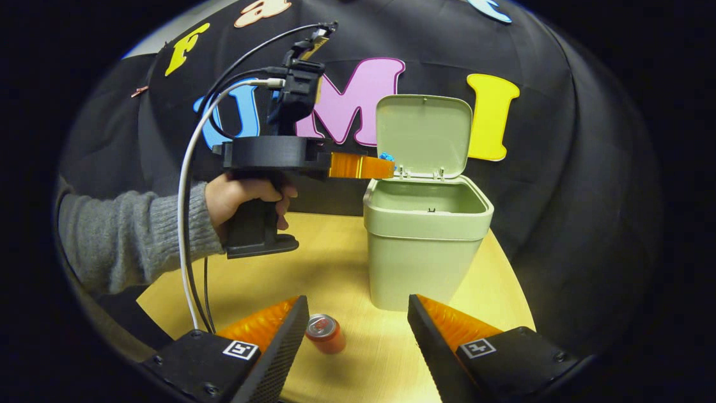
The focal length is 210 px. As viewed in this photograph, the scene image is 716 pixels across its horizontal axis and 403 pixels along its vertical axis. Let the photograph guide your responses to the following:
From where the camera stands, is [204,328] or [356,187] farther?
[356,187]

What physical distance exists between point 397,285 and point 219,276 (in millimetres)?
519

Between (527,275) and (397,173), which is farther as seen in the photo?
(527,275)

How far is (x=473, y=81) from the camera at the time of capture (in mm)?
386

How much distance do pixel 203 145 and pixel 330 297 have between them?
0.77 metres

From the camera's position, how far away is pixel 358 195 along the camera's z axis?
28.17 inches

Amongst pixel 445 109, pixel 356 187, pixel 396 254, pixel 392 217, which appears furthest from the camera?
pixel 356 187

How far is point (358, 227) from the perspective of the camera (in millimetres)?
713

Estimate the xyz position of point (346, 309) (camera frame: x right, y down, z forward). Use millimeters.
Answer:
(-25, 263, 386)

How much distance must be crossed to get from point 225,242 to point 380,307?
0.34 metres

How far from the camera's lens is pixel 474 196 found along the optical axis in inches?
12.76

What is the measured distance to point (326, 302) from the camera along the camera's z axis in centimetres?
40.9

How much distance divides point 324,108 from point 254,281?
1.872 ft

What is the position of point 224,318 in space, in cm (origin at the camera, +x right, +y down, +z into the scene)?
(-32.3, 31.0, 33.7)

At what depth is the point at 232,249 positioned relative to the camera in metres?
0.17

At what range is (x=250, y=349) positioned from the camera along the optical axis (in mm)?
57

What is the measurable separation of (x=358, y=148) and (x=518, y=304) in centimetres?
64.7

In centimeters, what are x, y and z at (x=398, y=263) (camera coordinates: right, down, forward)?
(6.3, 10.7, 30.1)

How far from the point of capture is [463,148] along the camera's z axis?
1.203 ft

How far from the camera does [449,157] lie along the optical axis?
38.6cm

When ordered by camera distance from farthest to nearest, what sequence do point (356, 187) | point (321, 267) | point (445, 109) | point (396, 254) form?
point (356, 187) → point (321, 267) → point (445, 109) → point (396, 254)

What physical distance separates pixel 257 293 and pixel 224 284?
0.12 metres

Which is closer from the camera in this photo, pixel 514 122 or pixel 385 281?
pixel 385 281
